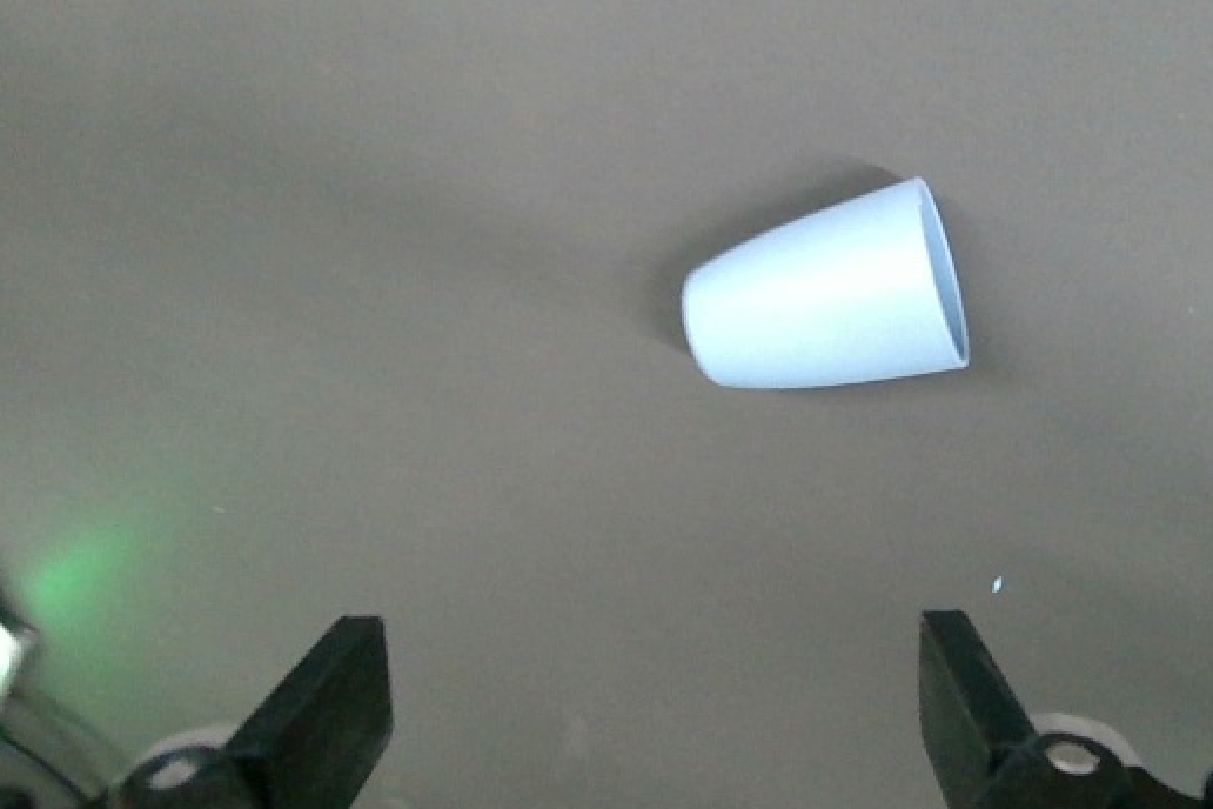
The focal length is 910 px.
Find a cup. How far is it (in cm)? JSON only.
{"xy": [840, 295], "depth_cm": 34.9}
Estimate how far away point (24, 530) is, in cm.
56.5
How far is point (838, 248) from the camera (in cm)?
35.2
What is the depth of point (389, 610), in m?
0.530
